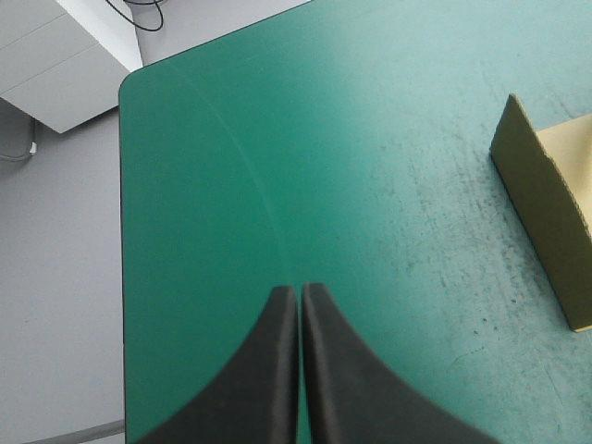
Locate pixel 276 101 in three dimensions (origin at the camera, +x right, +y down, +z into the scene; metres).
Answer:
(-0.020, -0.119, 0.556)

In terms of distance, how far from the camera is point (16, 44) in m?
1.367

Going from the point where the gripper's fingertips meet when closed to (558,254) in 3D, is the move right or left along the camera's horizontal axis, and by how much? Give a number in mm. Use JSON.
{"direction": "right", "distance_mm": 207}

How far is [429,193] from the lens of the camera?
0.456 meters

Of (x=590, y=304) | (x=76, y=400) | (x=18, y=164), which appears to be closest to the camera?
(x=590, y=304)

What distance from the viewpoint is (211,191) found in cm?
54.2

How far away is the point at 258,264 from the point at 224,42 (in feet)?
1.025

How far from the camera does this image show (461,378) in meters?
0.393

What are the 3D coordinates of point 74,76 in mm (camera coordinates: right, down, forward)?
(-722, -408, 1531)

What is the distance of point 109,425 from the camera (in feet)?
4.108

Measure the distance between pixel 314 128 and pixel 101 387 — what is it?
1147 millimetres

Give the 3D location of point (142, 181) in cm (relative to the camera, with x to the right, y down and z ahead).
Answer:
(-18.9, -2.2, 58.0)

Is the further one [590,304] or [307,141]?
[307,141]

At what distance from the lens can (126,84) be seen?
0.648m

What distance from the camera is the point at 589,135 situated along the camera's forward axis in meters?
0.424

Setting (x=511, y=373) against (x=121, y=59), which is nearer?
(x=511, y=373)

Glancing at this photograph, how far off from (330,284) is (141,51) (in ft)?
5.266

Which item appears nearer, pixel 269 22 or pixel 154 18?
pixel 269 22

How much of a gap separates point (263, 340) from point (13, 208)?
188.3 cm

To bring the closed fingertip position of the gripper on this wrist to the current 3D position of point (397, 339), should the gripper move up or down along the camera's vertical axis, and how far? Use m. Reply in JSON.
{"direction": "down", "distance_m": 0.097}

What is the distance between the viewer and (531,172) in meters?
0.367

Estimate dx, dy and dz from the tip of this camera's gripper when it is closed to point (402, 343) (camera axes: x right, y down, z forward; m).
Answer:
(0.099, 0.100, 0.297)

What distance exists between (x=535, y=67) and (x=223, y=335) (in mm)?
418

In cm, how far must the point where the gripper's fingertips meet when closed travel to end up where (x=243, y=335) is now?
36.9

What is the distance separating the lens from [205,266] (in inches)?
20.07

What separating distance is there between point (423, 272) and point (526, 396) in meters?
0.127

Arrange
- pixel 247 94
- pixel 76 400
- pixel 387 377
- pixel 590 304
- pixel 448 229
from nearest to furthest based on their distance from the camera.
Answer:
pixel 387 377
pixel 590 304
pixel 448 229
pixel 247 94
pixel 76 400
